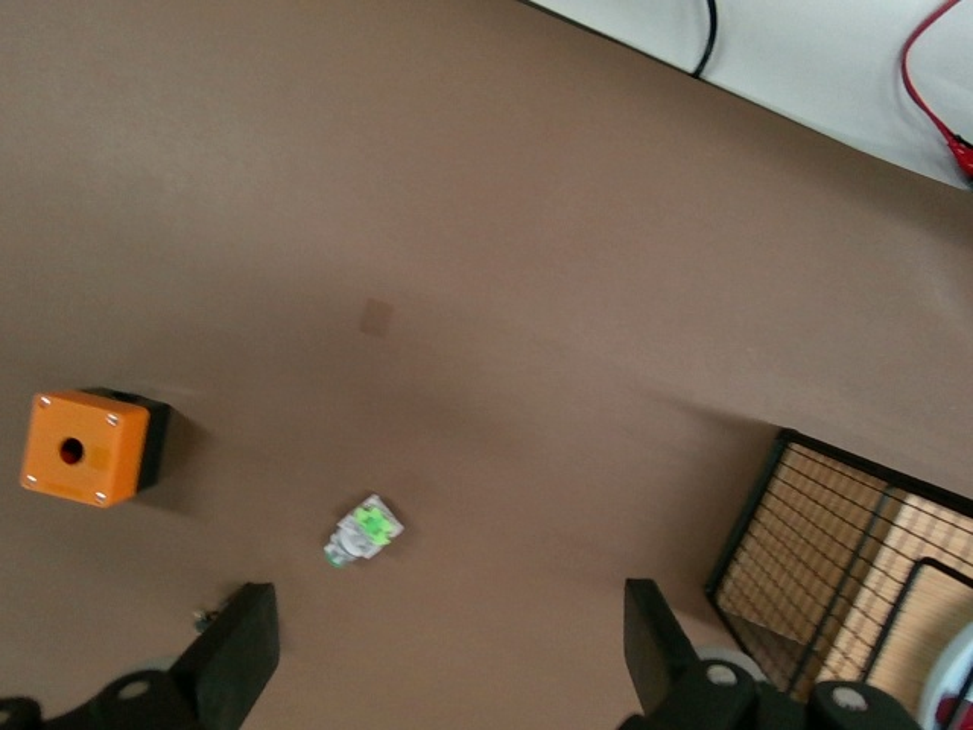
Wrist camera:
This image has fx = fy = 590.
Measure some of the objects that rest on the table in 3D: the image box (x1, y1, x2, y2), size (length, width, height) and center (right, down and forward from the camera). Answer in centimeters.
- orange box: [21, 389, 169, 506]; [8.3, 7.9, 6.5]; [-32.0, 6.3, 49.2] cm

